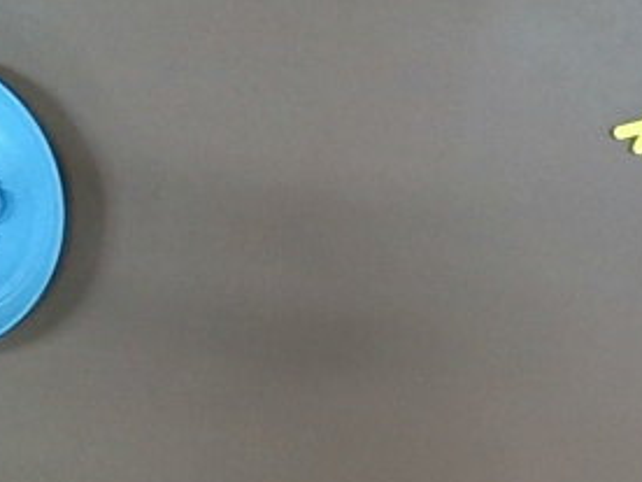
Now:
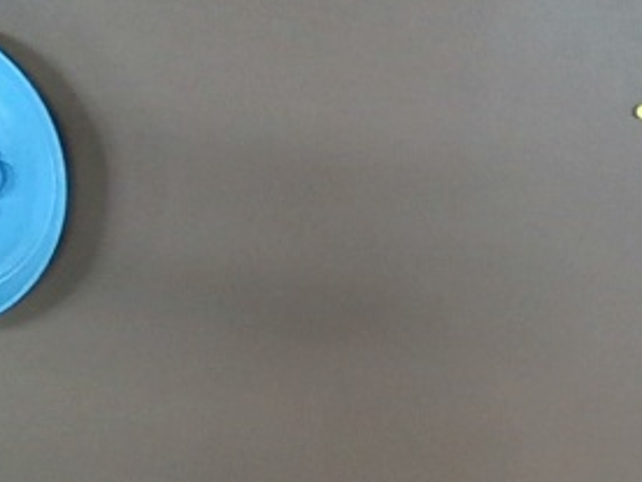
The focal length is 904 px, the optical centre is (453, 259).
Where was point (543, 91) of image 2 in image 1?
[523, 115]
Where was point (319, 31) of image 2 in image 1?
[308, 59]
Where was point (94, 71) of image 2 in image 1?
[91, 100]
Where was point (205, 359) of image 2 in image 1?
[200, 379]
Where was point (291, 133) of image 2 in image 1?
[282, 158]
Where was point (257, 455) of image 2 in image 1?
[250, 472]
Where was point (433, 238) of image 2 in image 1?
[420, 258]
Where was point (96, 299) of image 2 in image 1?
[93, 321]
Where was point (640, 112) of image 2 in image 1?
[617, 133]
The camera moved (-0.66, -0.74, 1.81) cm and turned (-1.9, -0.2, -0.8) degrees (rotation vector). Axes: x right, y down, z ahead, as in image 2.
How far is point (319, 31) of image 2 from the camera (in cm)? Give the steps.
Same point in image 1: (308, 59)
Lens distortion: small
Corrected for the turn = (308, 59) rotated by (1.9, 0.2, 0.8) degrees = (313, 25)
Parallax in x = 313 − 319 = -6 px, too small to triangulate
Estimated depth ≈ 54.8 cm
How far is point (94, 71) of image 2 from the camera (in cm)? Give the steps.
Same point in image 1: (91, 100)
Lens distortion: small
Corrected for the turn = (91, 100) rotated by (1.9, 0.2, 0.8) degrees = (95, 64)
Parallax in y = 64 − 71 = -7 px, too small to triangulate
Estimated depth ≈ 55.9 cm
